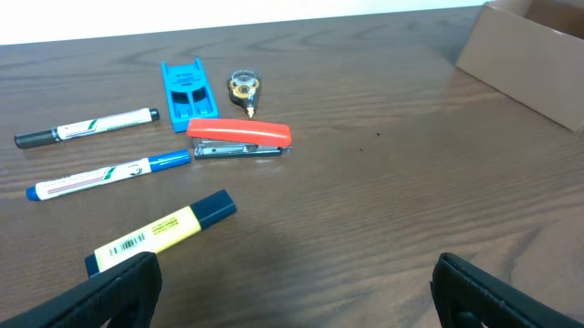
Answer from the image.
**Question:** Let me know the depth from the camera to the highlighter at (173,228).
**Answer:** 23.7 centimeters

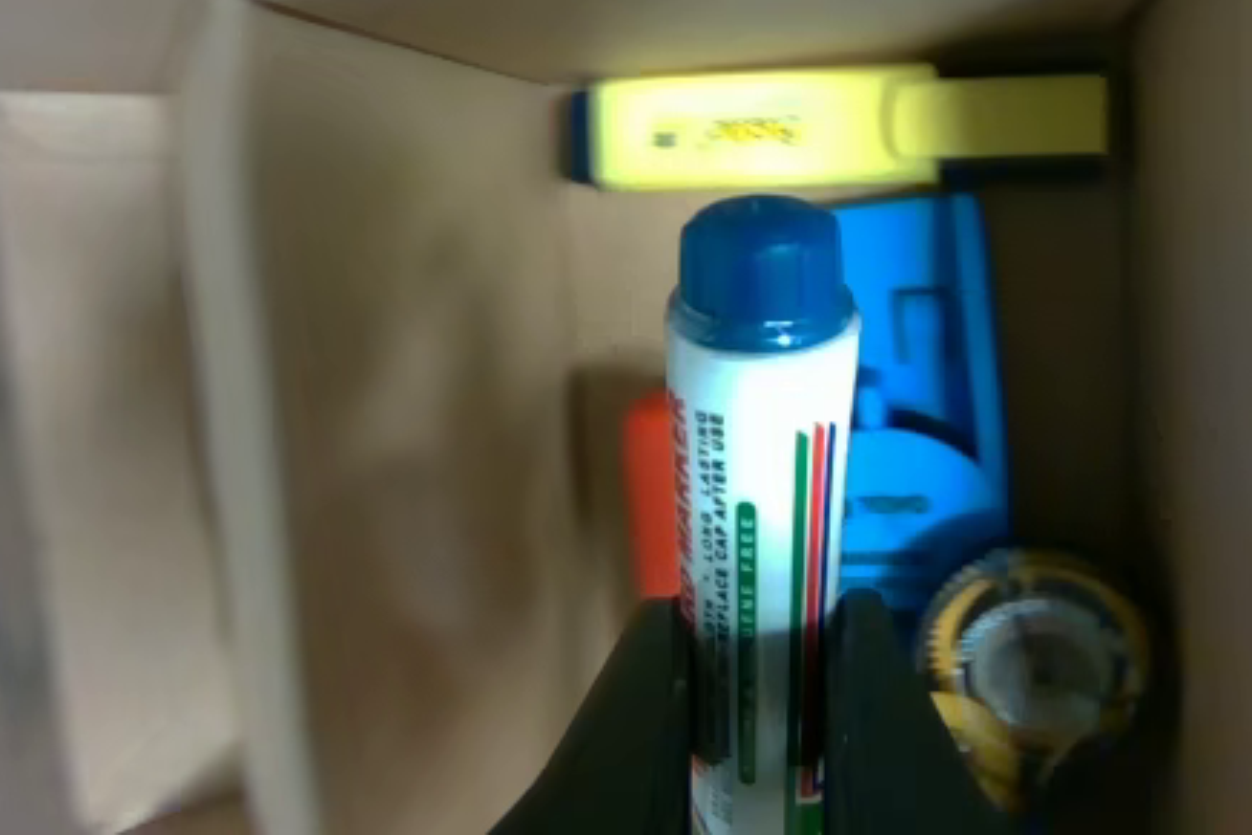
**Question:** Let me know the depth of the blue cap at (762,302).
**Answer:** 7.0 centimeters

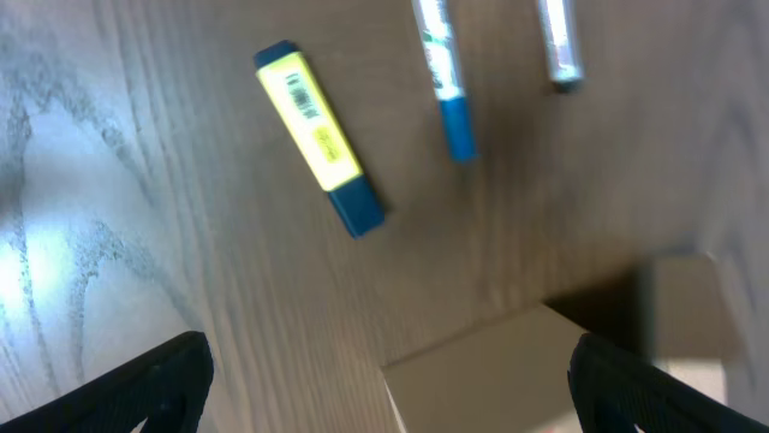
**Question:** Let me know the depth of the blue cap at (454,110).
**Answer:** 23.9 centimeters

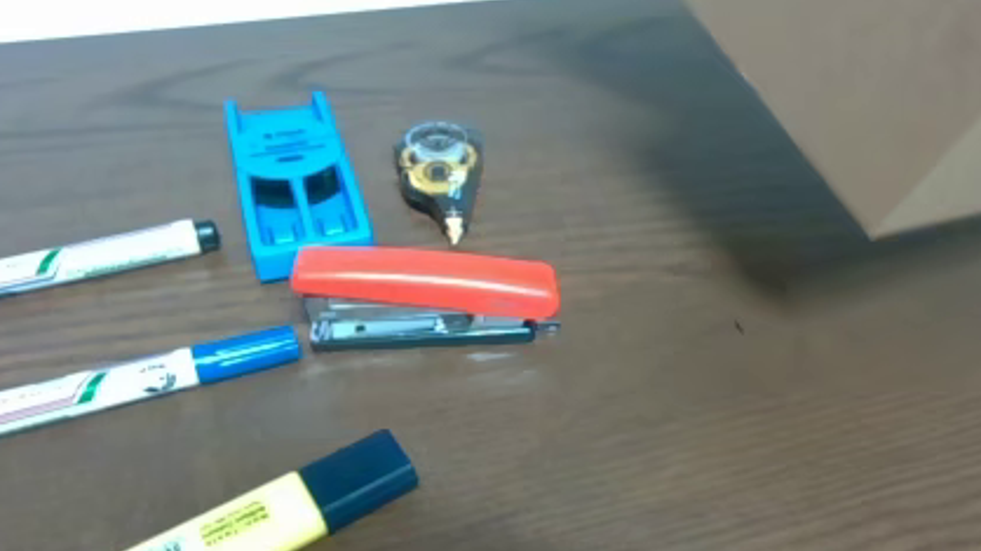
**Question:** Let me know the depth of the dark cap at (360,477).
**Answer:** 25.2 centimeters

